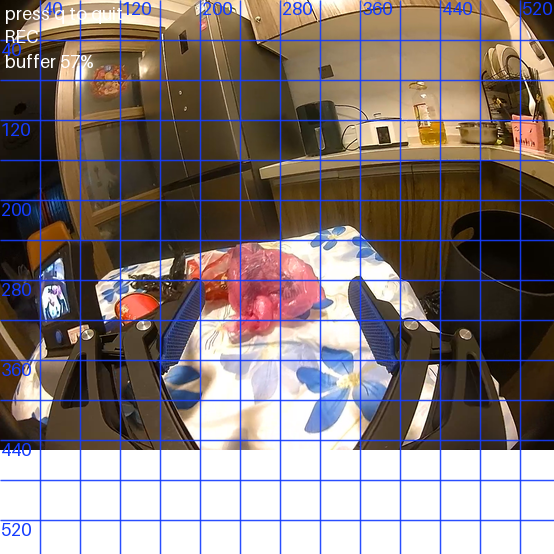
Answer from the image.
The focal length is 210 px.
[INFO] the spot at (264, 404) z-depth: 5.7in
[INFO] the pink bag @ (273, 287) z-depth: 9.2in
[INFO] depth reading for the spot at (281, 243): 20.0in
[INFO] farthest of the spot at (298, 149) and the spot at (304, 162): the spot at (298, 149)
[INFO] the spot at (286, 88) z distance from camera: 46.8in
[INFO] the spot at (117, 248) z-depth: 40.7in
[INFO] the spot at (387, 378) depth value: 5.5in
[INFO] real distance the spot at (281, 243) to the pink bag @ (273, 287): 10.9in
